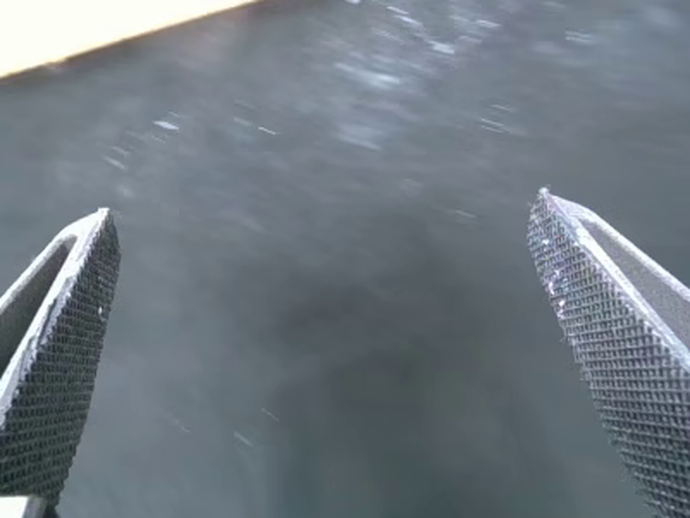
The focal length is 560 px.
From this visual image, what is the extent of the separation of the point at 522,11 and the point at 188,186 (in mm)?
295

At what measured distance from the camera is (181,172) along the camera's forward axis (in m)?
0.358

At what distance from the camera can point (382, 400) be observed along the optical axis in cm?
29.7

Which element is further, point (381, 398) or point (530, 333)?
point (530, 333)

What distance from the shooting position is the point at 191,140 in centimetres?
37.1

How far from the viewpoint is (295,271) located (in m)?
0.329

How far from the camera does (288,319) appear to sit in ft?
1.031

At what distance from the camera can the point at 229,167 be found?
0.363 meters

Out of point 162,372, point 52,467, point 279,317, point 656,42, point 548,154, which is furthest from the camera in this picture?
point 656,42

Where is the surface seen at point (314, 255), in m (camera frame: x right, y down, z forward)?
(-0.019, -0.002, 0.335)

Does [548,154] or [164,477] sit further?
[548,154]

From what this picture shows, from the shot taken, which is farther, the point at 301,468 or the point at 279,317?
the point at 279,317

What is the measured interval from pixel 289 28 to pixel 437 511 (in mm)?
347

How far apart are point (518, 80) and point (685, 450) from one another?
1.207ft

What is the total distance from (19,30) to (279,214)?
0.238 m

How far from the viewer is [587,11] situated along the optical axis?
1.462ft

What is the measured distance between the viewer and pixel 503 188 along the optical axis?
1.200ft

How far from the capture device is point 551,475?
285 millimetres

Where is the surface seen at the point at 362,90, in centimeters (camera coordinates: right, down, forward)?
(1.2, -12.1, 40.0)

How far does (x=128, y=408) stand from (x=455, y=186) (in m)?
0.236

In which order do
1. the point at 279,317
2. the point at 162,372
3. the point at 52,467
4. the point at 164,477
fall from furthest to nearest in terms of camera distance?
1. the point at 279,317
2. the point at 162,372
3. the point at 164,477
4. the point at 52,467

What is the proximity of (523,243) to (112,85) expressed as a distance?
30.6cm

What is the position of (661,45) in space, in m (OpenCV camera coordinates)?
(0.231, -0.157, 0.431)
